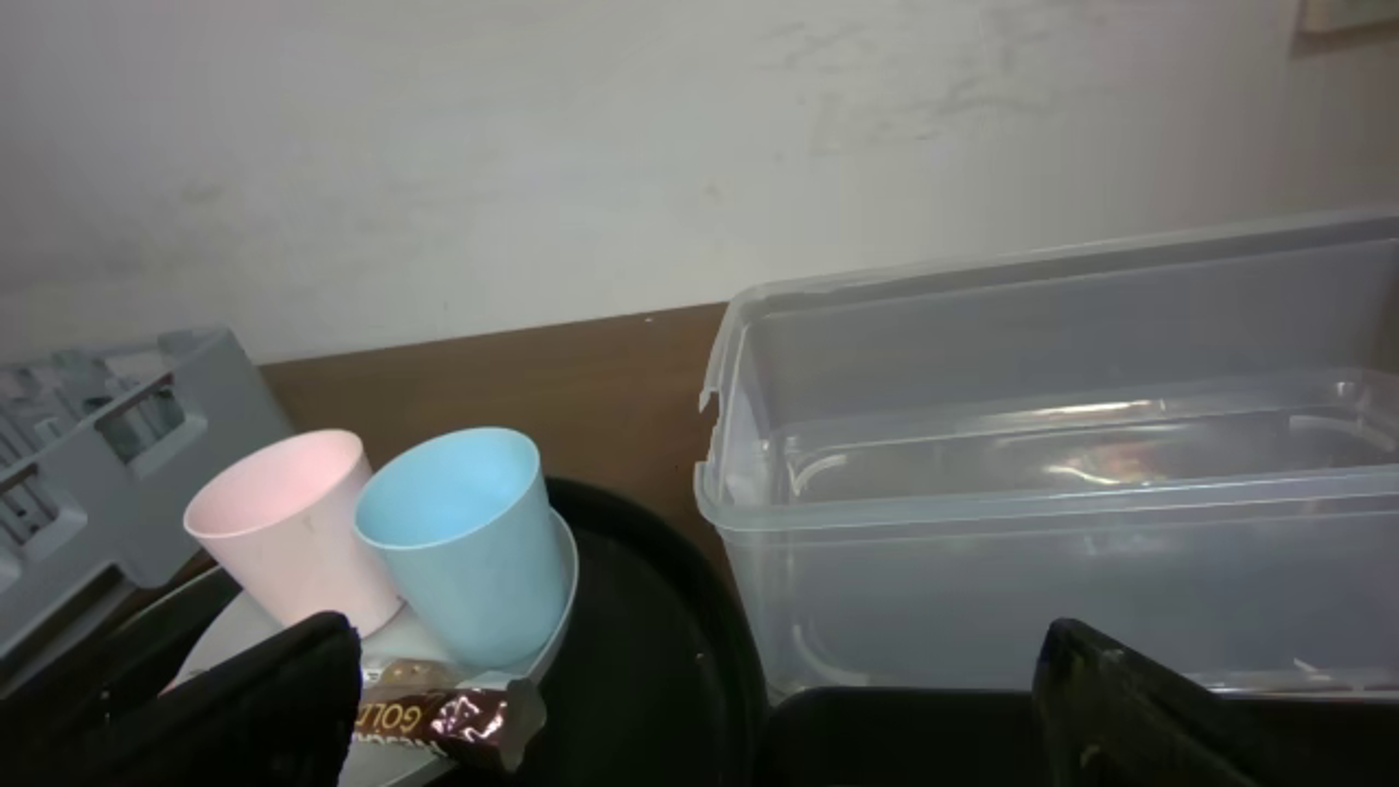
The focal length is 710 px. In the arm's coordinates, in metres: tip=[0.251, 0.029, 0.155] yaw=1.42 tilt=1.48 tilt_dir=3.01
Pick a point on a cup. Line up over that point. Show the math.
Cup: pixel (492, 543)
Going straight down, the gripper lands: below the image
Gap right in the image ≈ -0.090 m
Gap up in the image ≈ 0.129 m
Image right, in the arm's axes = (cos(yaw), sin(yaw)) = (cos(1.42), sin(1.42)) = (0.150, 0.989)
Image up, in the arm's axes = (-sin(yaw), cos(yaw)) = (-0.989, 0.150)
Move = gap right × image right + gap up × image up = -0.090 × (0.150, 0.989) + 0.129 × (-0.989, 0.150) = (-0.141, -0.070) m
Target = tip + move = (0.251, 0.029) + (-0.141, -0.070) = (0.110, -0.041) m
Distance to move = √((-0.141)² + (-0.070)²) = 0.157 m
Already lined up (within 0.02 m)? 0.157 ≥ 0.02, so no
